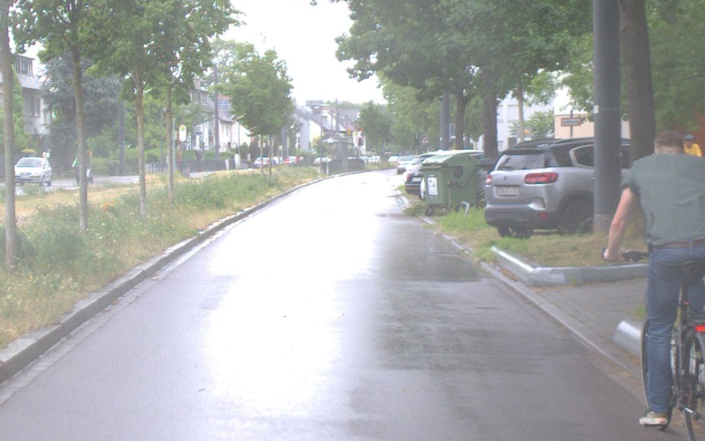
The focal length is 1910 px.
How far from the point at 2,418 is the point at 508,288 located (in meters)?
11.3

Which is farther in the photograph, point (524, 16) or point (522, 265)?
point (524, 16)

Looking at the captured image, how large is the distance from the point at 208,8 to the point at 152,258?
10.1m

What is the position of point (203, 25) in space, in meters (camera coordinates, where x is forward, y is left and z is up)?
(33.39, 2.62, 3.41)

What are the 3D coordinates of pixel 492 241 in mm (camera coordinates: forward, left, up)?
(30971, -2257, -335)

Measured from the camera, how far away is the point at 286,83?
74.3 m

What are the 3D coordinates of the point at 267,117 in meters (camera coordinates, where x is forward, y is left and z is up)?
(74.91, 3.33, 4.04)

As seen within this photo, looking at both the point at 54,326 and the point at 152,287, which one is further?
the point at 152,287

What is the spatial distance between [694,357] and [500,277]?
13.5m

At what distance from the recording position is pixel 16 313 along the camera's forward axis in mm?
14644

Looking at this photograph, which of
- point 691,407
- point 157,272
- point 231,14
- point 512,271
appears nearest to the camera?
point 691,407

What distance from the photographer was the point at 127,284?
19657 mm

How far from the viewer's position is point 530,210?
100 ft

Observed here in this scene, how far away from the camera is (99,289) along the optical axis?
18.7 metres

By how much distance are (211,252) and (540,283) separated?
637 cm

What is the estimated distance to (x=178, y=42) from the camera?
109 feet

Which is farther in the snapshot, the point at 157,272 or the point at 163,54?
the point at 163,54

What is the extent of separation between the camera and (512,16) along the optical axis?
39.1 m

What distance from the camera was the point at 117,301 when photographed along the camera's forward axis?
1795 cm

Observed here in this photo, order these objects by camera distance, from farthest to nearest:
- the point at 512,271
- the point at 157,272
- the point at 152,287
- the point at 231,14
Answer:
the point at 231,14, the point at 512,271, the point at 157,272, the point at 152,287

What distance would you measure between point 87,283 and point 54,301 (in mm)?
2911

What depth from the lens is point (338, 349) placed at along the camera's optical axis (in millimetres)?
14795

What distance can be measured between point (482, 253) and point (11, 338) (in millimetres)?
15508
